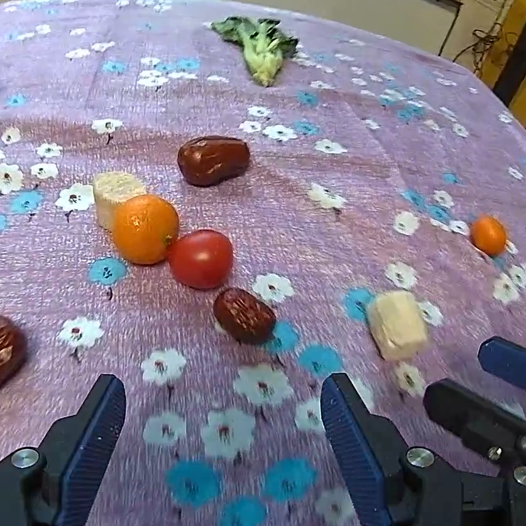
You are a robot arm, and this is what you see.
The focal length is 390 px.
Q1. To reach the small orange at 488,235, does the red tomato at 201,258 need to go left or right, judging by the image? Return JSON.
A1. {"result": "right"}

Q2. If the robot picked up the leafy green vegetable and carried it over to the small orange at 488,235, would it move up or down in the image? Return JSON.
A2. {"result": "down"}

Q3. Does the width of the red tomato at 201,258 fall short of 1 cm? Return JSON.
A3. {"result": false}

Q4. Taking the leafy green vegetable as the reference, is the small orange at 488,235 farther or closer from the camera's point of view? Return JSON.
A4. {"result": "closer"}

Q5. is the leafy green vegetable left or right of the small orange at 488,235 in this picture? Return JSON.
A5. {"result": "left"}

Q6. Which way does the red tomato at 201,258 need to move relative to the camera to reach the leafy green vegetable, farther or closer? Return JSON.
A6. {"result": "farther"}

